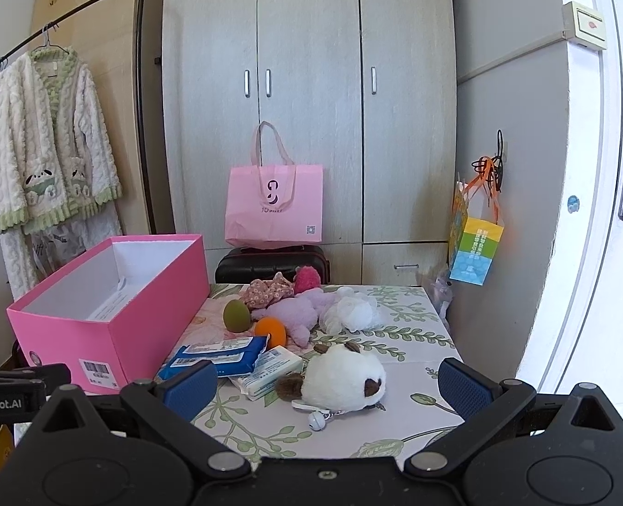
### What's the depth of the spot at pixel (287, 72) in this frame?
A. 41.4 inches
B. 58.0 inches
A

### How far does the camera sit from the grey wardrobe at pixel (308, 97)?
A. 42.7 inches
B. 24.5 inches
A

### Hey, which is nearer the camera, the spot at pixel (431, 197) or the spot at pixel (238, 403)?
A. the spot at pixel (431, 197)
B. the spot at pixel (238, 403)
B

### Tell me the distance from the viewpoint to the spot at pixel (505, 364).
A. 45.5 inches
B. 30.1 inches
B

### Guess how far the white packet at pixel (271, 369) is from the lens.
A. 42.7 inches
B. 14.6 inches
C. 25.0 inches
B

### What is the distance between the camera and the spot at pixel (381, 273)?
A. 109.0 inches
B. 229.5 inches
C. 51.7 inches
C

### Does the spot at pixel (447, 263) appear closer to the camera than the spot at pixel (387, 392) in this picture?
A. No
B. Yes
A

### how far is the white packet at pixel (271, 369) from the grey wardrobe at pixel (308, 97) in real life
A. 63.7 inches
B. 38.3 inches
B

